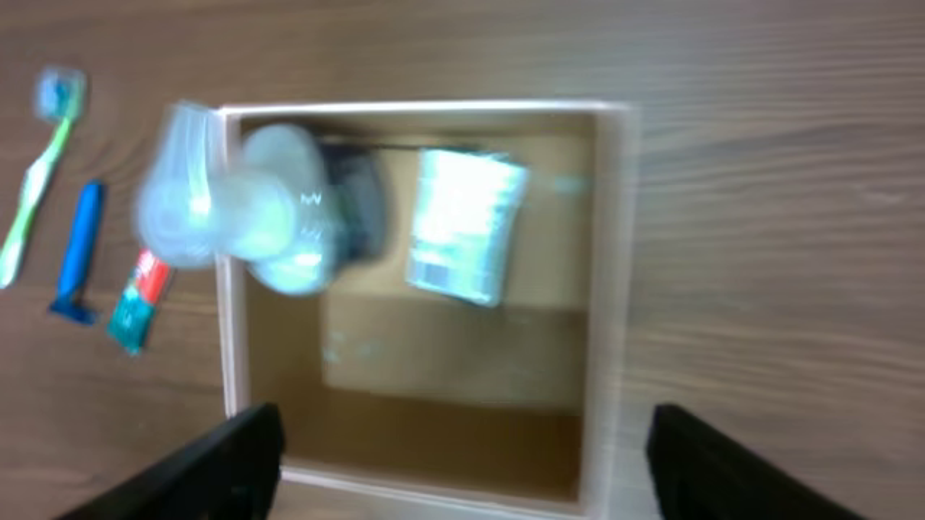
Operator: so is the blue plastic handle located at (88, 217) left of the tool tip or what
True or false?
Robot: True
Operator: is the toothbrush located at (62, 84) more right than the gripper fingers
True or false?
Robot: False
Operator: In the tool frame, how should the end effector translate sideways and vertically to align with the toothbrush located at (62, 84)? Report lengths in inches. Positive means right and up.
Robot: [-11.6, 1.8]
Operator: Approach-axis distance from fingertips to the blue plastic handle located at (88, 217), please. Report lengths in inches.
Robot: 10.4
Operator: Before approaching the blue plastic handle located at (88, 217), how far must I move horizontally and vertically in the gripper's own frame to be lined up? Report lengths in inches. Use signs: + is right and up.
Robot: [-11.3, -1.9]
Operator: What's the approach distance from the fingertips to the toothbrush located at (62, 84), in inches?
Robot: 11.5
